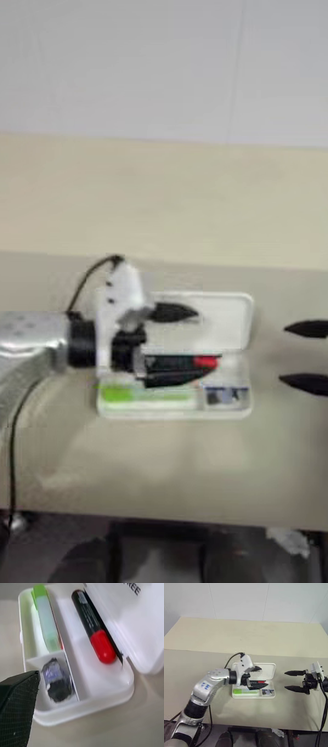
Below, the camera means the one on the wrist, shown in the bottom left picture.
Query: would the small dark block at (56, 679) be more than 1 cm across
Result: yes
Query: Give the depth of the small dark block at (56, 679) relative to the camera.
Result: 0.198 m
